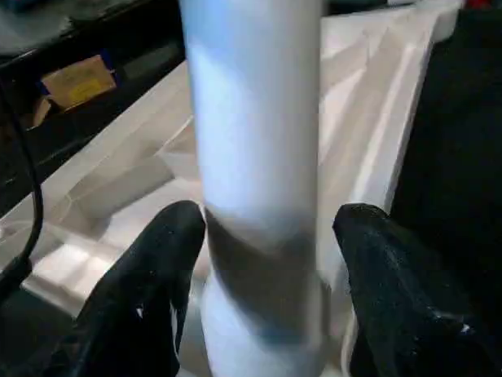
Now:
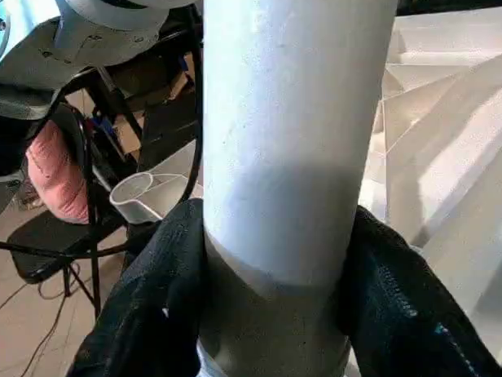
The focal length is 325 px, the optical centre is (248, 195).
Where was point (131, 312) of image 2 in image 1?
on the gripper
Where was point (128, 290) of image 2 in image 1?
on the gripper
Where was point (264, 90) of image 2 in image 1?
moved
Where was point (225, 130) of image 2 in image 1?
moved
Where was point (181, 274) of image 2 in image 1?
on the gripper
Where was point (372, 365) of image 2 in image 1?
on the gripper
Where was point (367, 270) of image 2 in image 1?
on the gripper
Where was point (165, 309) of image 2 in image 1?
on the gripper
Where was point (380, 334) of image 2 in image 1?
on the gripper
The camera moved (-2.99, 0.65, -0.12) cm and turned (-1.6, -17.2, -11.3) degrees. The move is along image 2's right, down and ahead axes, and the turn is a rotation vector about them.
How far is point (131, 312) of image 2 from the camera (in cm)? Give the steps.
In image 1: it moves with the camera, so can't triangulate
Depth by eye ~ 6.1 cm
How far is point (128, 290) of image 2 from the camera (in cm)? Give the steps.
In image 1: it moves with the camera, so can't triangulate
Depth by eye ~ 6.7 cm
